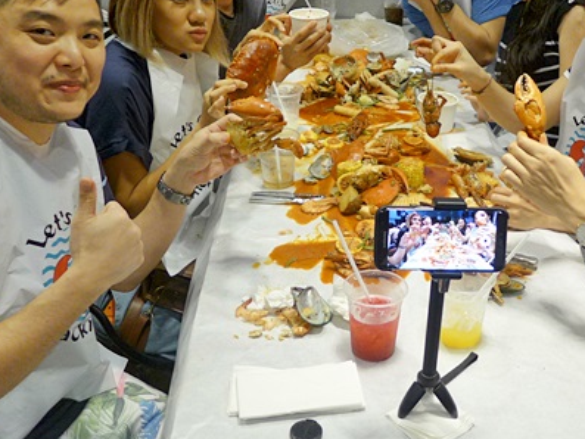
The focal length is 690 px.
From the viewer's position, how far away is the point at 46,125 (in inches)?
75.4

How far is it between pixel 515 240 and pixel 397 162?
649 millimetres

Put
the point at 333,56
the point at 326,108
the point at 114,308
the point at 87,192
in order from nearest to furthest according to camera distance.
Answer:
the point at 87,192, the point at 114,308, the point at 326,108, the point at 333,56

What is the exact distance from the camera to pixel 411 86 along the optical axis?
3.62 m

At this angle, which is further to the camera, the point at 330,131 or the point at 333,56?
the point at 333,56

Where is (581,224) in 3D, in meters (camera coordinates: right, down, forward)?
(0.75, 0.02, 1.73)

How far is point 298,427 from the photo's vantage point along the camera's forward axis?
5.08ft

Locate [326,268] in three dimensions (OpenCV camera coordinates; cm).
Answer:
(11, 15, 213)

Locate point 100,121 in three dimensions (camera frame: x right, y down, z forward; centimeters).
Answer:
(-68, -36, 259)

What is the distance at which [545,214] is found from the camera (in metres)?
2.05

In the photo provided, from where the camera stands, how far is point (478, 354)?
5.66 ft

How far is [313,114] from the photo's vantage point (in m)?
3.40

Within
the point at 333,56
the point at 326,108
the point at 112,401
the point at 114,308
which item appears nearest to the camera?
the point at 112,401

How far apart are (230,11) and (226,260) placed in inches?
75.8

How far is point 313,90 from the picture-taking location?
354cm

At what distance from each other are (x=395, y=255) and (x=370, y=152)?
1.31 m

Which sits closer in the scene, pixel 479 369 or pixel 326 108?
pixel 479 369

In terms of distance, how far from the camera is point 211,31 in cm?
294

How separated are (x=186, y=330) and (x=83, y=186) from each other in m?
0.55

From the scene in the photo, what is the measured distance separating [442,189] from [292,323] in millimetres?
950

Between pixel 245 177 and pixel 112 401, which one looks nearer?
pixel 112 401

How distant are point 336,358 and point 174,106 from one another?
1.39 metres

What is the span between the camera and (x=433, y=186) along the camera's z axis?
2573 millimetres
